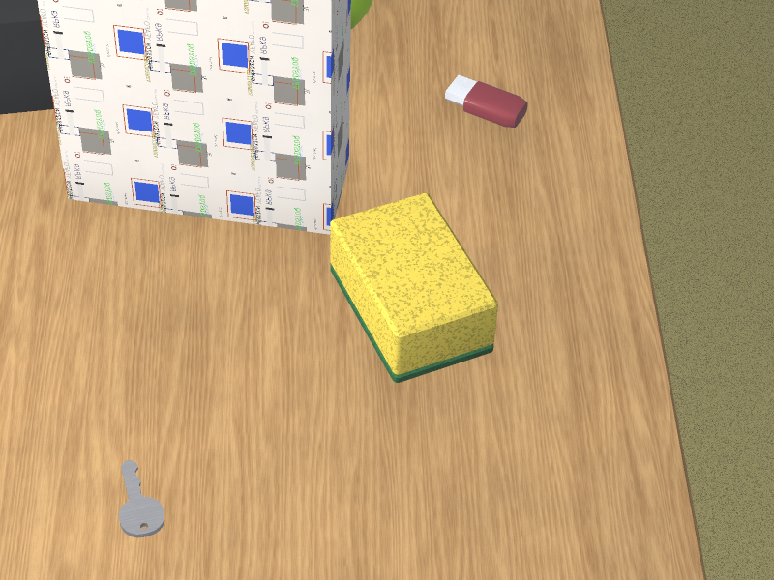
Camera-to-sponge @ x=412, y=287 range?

96 centimetres

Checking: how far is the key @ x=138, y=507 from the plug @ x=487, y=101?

35 centimetres

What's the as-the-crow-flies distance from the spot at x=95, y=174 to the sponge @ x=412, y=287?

21 centimetres

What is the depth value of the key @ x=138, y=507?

90 centimetres

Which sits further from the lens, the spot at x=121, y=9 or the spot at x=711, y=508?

The spot at x=711, y=508

